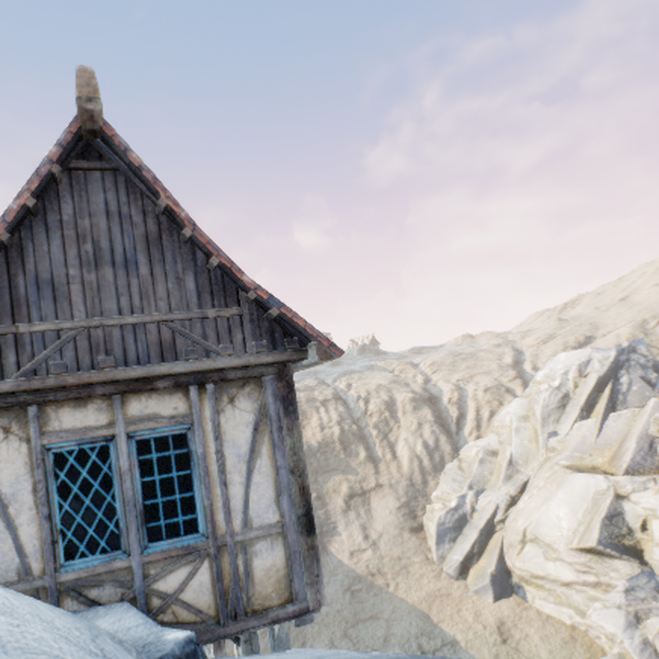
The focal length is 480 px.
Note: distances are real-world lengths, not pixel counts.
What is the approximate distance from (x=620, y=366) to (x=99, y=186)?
3077cm

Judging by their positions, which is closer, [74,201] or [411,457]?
[74,201]

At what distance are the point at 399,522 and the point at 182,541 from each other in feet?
89.4

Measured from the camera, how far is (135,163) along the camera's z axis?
208 inches

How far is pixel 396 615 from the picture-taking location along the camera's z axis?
22.6 m

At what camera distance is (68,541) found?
15.2 feet

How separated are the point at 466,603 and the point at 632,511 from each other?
8.46 meters

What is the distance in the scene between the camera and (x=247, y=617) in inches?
204

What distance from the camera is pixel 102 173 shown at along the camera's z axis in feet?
17.7

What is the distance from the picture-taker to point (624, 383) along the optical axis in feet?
93.8

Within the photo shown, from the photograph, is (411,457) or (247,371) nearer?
(247,371)

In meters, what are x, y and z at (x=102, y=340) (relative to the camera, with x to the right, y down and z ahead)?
(-2.50, 0.13, 5.03)

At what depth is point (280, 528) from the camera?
5.57 meters

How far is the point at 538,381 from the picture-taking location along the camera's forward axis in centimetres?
3448

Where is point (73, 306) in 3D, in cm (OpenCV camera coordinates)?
(-279, -25, 498)

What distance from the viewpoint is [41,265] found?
493 centimetres

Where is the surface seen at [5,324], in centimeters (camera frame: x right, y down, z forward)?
(-338, -6, 467)

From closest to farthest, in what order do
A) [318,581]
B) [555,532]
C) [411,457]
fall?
1. [318,581]
2. [555,532]
3. [411,457]

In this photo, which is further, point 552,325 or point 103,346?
point 552,325

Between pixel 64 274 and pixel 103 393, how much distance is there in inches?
53.8

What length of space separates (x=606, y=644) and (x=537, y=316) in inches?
2604

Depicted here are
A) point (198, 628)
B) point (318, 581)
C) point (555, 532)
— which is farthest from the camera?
point (555, 532)

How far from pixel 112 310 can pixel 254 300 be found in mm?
1636
